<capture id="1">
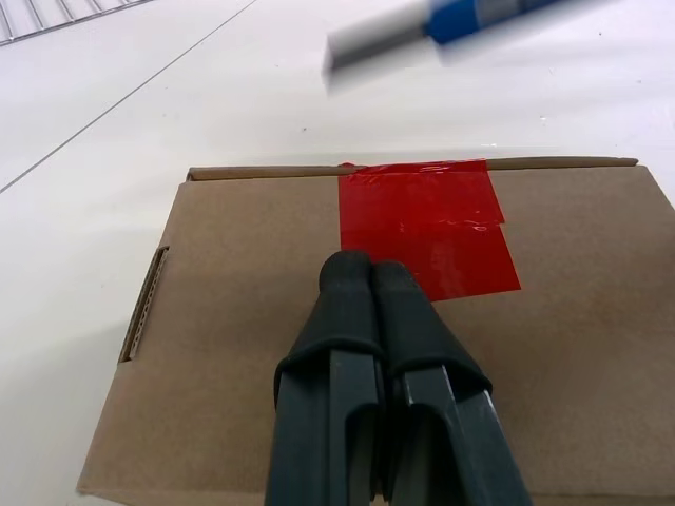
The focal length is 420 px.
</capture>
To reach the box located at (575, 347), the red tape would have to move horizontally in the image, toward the right.
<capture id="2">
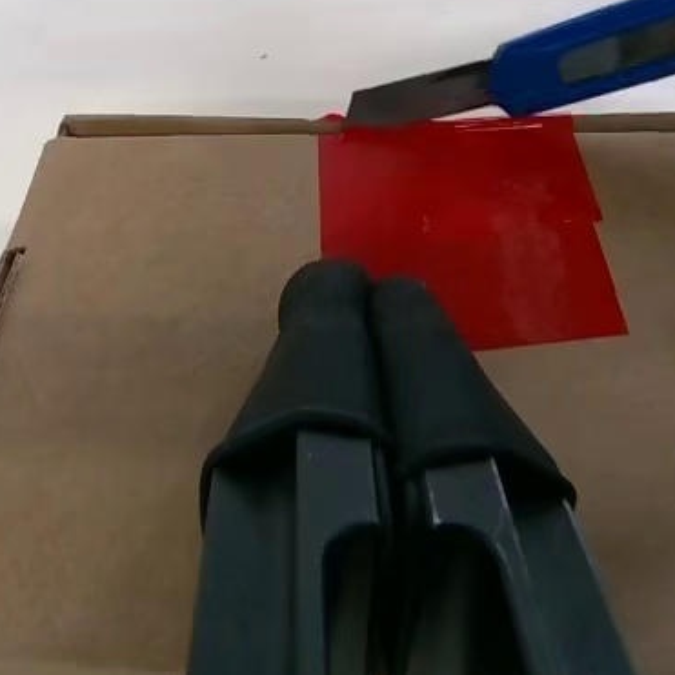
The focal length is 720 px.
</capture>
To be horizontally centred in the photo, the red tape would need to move left.
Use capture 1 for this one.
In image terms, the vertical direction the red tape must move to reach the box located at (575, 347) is down.
